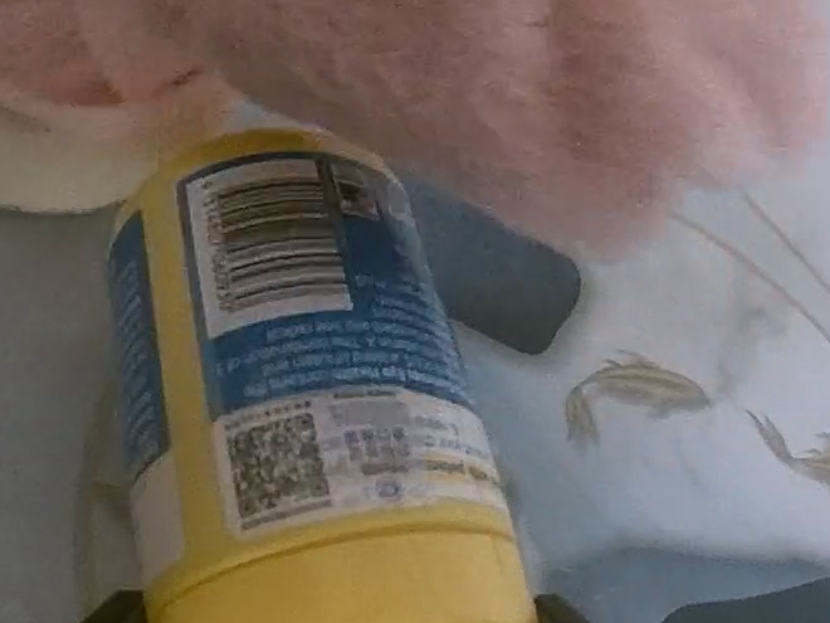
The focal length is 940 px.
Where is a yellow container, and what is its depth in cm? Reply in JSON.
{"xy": [311, 441], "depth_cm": 12.4}
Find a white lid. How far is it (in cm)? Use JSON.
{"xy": [27, 168], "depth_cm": 21.0}
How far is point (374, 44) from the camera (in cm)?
13.0
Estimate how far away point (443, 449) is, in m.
0.128
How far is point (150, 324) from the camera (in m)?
0.143
